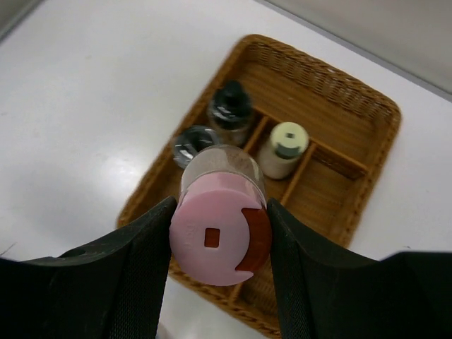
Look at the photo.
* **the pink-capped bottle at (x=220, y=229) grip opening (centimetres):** 4
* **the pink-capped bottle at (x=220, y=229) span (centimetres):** 8
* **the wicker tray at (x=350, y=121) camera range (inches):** 19
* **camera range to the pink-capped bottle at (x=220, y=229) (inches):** 5
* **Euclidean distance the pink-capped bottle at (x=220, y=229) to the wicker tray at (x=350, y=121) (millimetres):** 432
